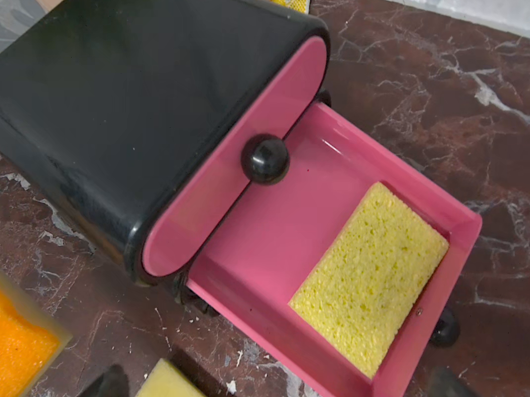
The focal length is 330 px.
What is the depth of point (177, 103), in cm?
19.5
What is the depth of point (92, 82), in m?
0.214
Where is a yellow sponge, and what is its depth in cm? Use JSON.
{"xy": [371, 276], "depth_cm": 26.2}
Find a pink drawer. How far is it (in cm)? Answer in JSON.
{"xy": [274, 220], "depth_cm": 28.0}
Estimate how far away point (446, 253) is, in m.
0.274
